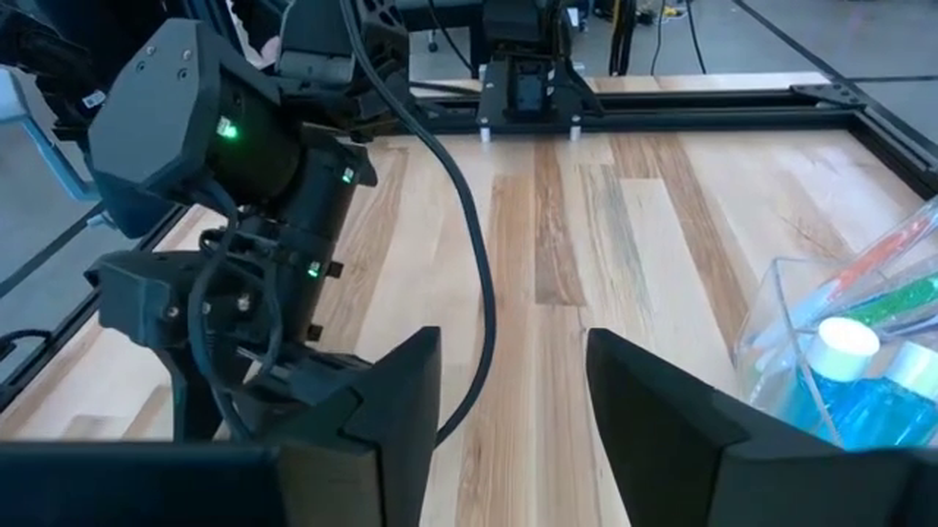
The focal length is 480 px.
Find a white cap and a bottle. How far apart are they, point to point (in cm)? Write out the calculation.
White cap: pixel (844, 344), depth ≈ 21.0 cm
Bottle: pixel (890, 417), depth ≈ 21.2 cm
Offset in the image plane ≈ 4.0 cm
Depth offset = 21.2 - 21.0 = 0.2 cm
Straight-line distance = sqrt(offset in the image plane^2 + depth offset^2) = sqrt(4.0^2 + 0.2^2) = 4.0 cm
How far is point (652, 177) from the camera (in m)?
0.494
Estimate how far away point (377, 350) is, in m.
0.346
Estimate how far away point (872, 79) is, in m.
2.614
